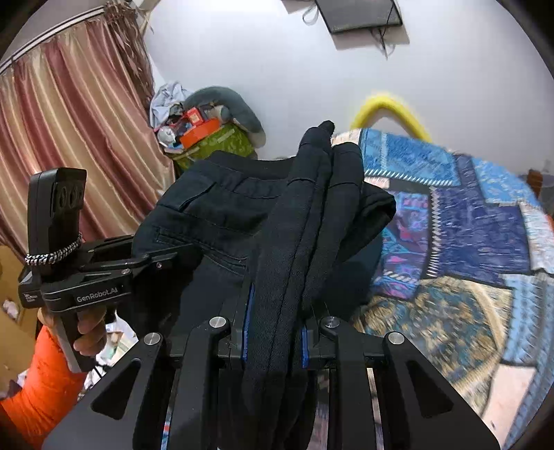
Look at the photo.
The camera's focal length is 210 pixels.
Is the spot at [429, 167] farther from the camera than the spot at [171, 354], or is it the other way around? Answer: The more distant is the spot at [429, 167].
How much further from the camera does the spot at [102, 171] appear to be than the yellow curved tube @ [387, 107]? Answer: Roughly 20.0 centimeters.
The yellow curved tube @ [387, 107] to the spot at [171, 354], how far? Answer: 131.3 centimeters
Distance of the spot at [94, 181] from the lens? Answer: Estimated at 108.9 centimeters.
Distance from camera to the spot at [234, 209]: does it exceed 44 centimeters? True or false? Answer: False.
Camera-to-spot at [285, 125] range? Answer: Around 135.5 centimeters.
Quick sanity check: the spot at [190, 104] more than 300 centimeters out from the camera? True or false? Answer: False.
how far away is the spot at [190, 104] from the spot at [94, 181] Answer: I get 88.9 centimeters.
